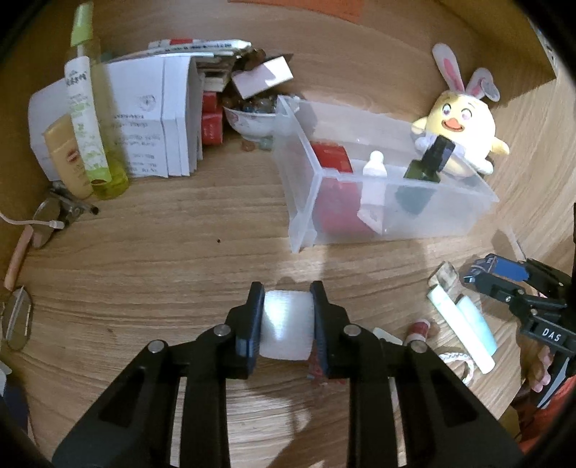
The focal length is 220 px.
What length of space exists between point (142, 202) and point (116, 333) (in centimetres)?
13.3

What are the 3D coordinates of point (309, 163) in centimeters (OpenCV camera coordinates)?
(1.3, -4.2, 12.9)

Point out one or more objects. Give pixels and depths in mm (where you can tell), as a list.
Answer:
- green bottle (90, 119)
- white soft block (286, 328): 92 mm
- bin (432, 223): 192 mm
- bowl (252, 122): 248 mm

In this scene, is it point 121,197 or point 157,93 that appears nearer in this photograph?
point 157,93

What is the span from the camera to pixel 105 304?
4.67 inches

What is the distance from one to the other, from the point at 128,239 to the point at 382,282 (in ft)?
0.733

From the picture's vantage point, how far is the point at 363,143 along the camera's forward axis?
0.922 ft

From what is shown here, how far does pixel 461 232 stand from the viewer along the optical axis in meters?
0.224

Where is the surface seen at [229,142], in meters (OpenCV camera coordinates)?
(-0.081, -0.126, 0.284)

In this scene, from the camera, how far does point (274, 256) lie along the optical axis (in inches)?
6.84

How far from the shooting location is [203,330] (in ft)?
0.415

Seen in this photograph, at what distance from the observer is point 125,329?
0.112 metres

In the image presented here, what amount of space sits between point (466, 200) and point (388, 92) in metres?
0.288

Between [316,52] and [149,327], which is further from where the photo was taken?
[316,52]

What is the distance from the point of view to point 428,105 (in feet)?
1.157

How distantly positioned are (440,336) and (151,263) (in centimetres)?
24.6

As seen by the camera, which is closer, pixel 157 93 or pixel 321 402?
pixel 321 402

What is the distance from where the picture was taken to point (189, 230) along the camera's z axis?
177mm
